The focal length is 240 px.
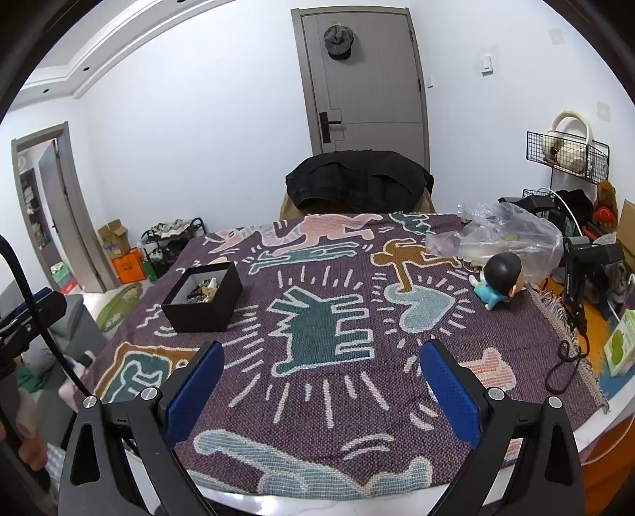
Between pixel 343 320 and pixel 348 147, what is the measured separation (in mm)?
1625

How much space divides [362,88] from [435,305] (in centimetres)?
171.0

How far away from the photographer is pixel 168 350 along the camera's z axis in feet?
1.056

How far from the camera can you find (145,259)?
1.972 meters

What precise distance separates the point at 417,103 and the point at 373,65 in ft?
1.405

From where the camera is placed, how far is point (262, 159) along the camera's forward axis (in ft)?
5.500

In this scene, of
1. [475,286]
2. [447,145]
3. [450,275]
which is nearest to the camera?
[475,286]

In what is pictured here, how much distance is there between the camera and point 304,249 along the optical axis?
1.802 ft

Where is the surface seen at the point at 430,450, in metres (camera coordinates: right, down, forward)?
(0.103, 0.169, 0.171)

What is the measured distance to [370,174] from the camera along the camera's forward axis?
0.753m

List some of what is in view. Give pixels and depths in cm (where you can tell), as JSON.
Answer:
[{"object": "small figurine", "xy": [497, 283], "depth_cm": 27.7}, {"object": "cable", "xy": [563, 365]}, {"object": "dark jacket", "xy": [356, 181], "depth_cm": 77.1}]

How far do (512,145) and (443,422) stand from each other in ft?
3.525

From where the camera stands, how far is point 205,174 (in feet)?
5.621

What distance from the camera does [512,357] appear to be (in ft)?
0.751

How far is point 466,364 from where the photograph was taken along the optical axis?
241 mm

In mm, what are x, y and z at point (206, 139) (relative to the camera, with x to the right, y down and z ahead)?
(-905, -1048, 1560)

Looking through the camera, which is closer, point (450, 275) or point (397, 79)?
point (450, 275)

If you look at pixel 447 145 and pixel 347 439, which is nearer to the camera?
pixel 347 439
